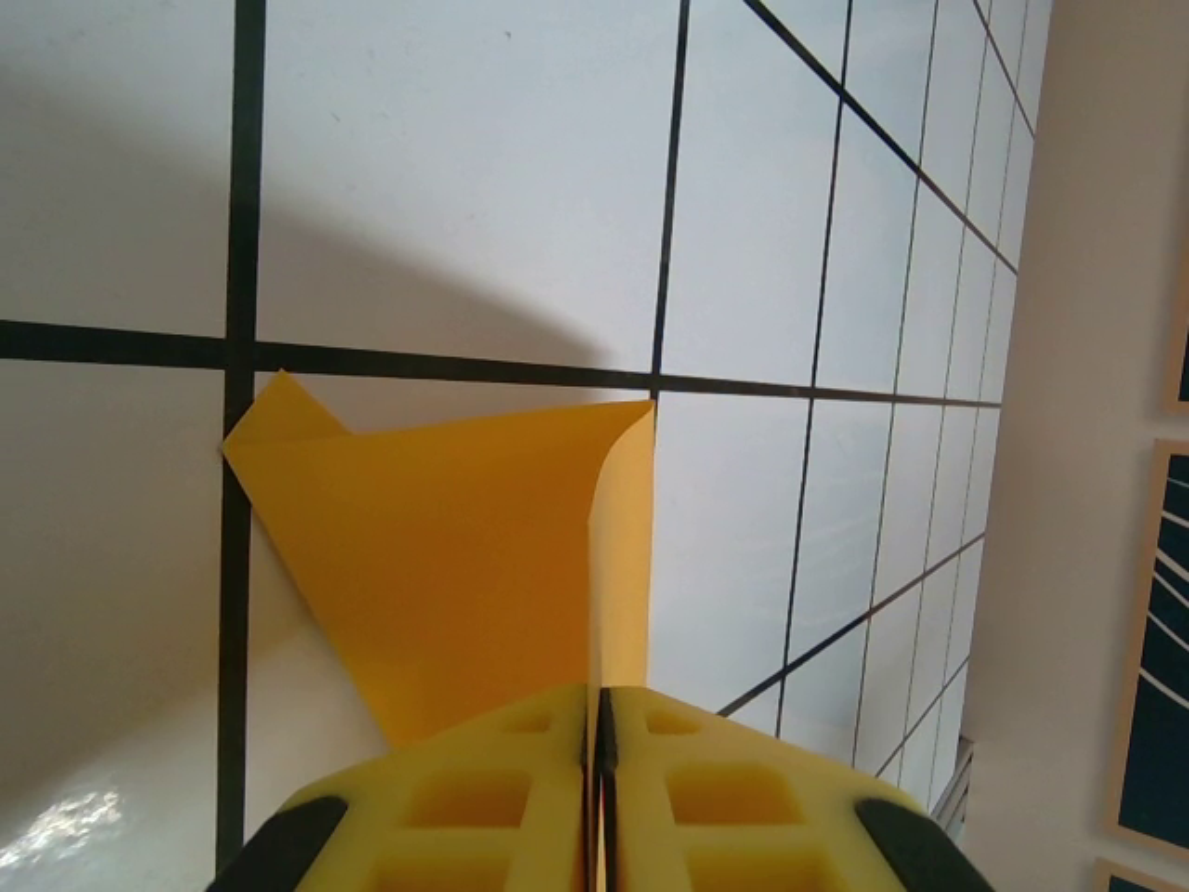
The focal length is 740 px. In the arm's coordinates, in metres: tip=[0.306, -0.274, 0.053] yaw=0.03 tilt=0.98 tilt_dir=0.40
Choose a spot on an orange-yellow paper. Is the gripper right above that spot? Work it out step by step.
Orange-yellow paper: at (465, 556)
Spot straight below the gripper: (453, 662)
Gap right in the image ≈ 0.000 m
Gap up in the image ≈ 0.016 m
Image right, in the arm's axes = (cos(yaw), sin(yaw)) = (cos(0.03), sin(0.03)) = (1.000, 0.030)
Image up, in the arm's axes = (-sin(yaw), cos(yaw)) = (-0.030, 1.000)
Move = gap right × image right + gap up × image up = 0.000 × (1.000, 0.030) + 0.016 × (-0.030, 1.000) = (0.000, 0.016) m
Goal = tip + move = (0.306, -0.274) + (0.000, 0.016) = (0.306, -0.258) m
Distance to move = √(0.000² + 0.016²) = 0.016 m
Lined up (within 0.02 m)? 0.016 < 0.02, so yes
